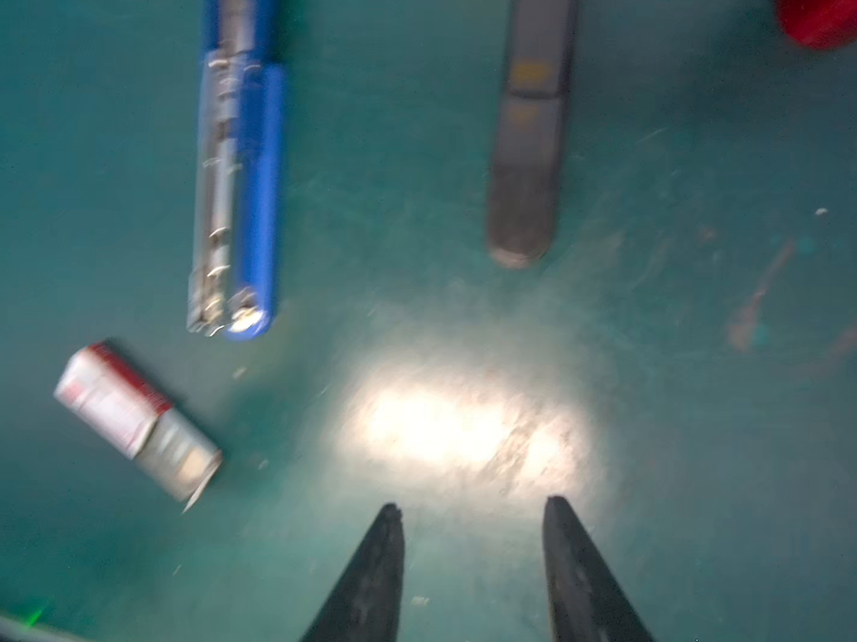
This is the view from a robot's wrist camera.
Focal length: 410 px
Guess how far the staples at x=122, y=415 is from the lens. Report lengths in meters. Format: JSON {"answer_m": 0.278}
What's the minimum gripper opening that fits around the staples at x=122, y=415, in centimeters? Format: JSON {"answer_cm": 5.3}
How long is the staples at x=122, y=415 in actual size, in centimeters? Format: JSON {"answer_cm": 12.1}
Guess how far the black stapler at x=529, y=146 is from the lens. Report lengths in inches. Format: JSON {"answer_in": 8.3}
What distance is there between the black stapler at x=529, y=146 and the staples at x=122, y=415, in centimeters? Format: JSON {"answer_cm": 31.6}
